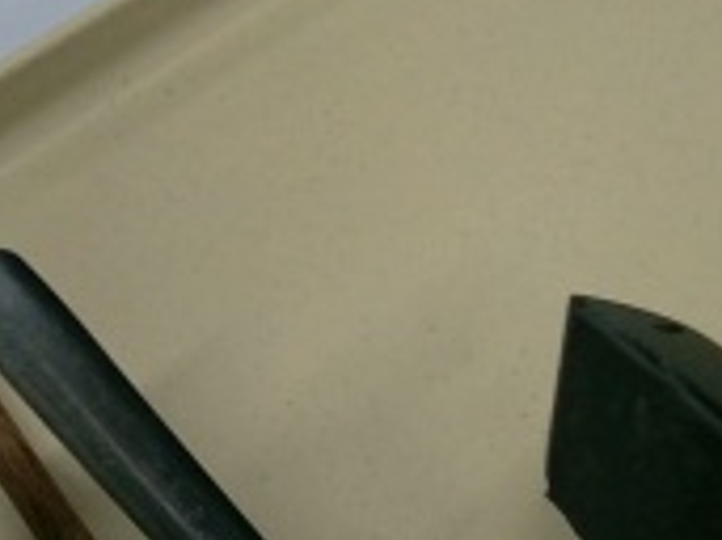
Question: Between point (35, 419) and point (491, 27), which is nearer the lens?
Answer: Point (35, 419).

Question: Report the depth value at point (230, 377). (Unit: cm)
Answer: 12.9 centimeters.

Question: Pick the nearer of point (458, 40) and point (301, 474).
Answer: Point (301, 474).

Question: Quick sanity check: point (411, 111) more than 11 centimeters out from the camera? Answer yes or no.
Answer: Yes.

Question: How far does point (86, 65) lie from the point of view of this shot (cm)?
Answer: 14.9 centimeters.

Question: If I drew a straight line from point (491, 27) to point (35, 419), how long would it be (cm)?
Answer: 10.3 centimeters.

